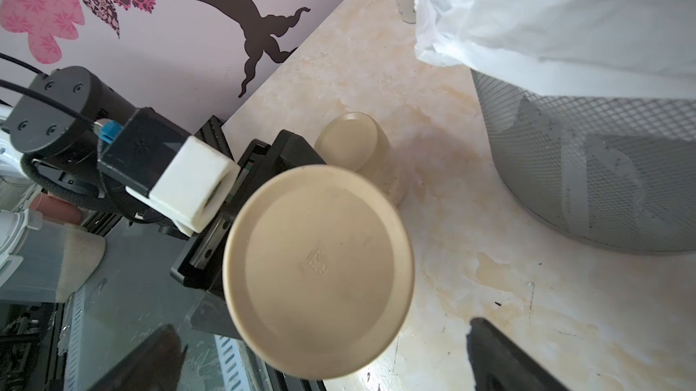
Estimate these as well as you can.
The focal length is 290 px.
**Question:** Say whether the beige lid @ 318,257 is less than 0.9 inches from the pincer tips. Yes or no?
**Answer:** No.

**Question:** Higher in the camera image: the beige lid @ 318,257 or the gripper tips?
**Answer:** The beige lid @ 318,257.

